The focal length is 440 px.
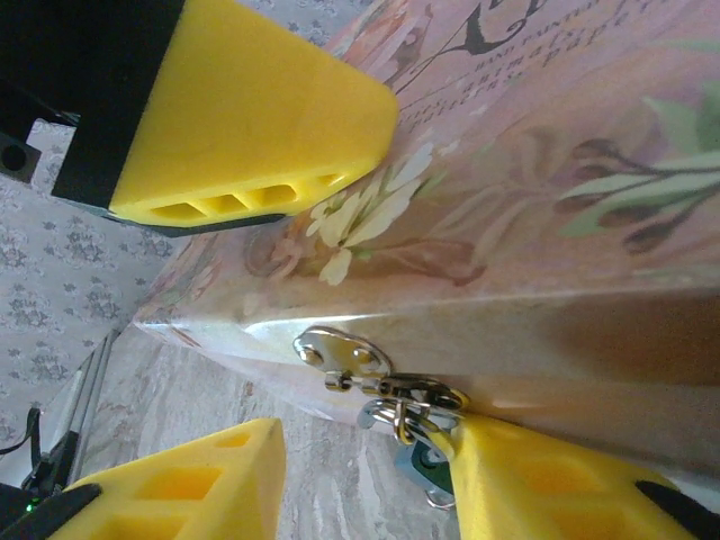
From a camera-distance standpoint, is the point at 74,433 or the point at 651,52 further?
the point at 74,433

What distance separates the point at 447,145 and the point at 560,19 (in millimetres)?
27

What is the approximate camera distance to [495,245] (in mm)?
52

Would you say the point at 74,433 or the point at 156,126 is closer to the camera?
the point at 156,126

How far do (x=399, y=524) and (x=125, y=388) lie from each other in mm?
367

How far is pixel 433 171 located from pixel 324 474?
13.9 cm

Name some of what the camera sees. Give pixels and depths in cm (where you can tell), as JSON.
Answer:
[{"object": "silvery hasp", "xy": [338, 354]}, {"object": "padlock", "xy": [417, 464], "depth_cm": 11.5}]

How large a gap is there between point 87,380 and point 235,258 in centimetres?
54.9

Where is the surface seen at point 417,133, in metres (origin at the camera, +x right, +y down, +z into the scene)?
(0.011, -0.026, 0.084)

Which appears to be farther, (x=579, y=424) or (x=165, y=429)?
(x=165, y=429)

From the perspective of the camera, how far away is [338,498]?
158mm

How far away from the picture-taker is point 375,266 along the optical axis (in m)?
0.07

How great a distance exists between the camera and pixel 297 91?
0.294 feet

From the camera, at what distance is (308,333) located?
0.247 feet

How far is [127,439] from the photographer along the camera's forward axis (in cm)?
33.6

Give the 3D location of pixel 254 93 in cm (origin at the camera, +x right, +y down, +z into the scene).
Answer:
(-2.2, -3.7, 9.1)

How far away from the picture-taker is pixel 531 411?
76 mm

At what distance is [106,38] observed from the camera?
0.330ft
